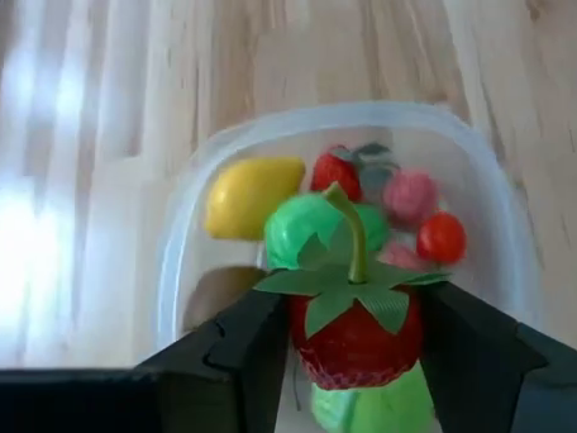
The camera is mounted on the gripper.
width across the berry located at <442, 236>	0.022 metres
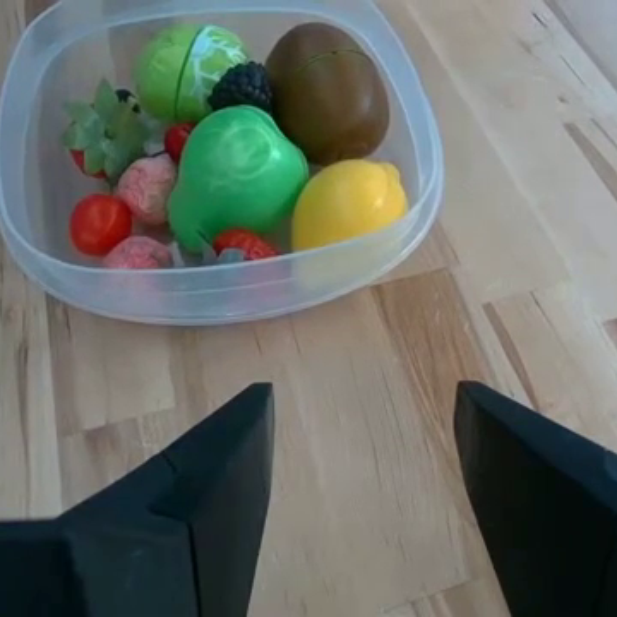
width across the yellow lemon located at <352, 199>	0.029 metres
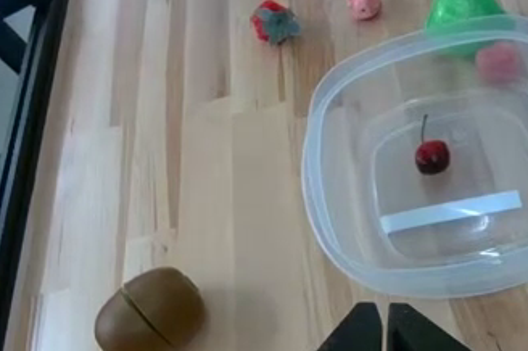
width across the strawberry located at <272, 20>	0.034 metres
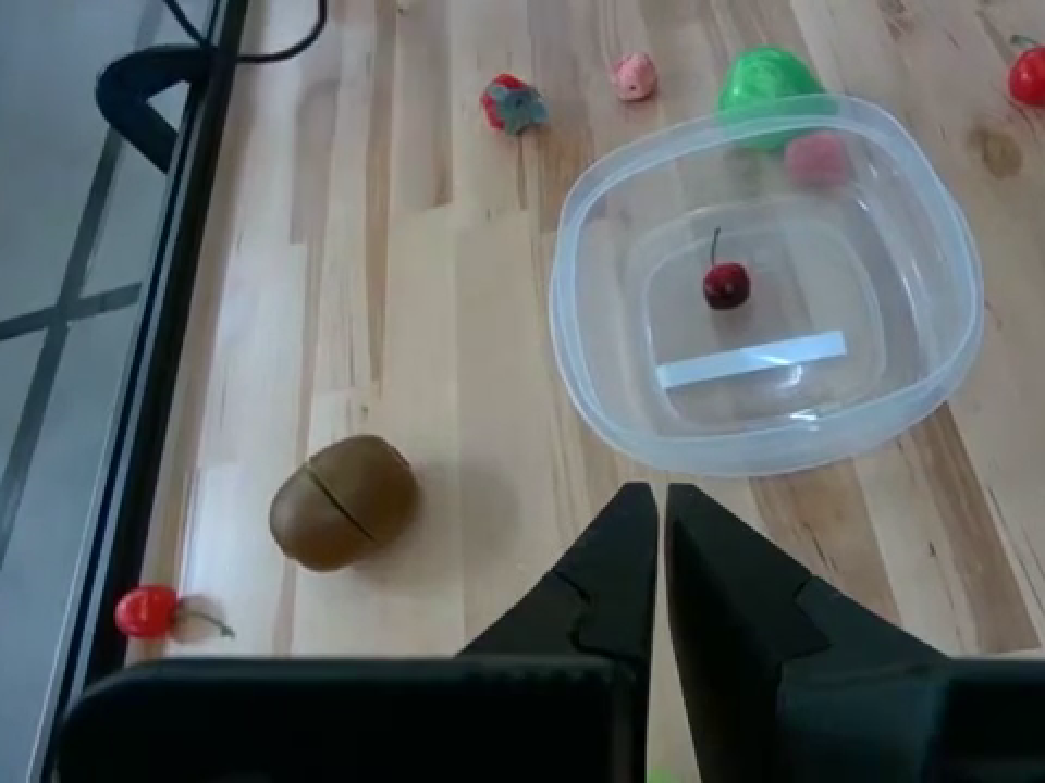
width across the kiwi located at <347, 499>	0.063 metres
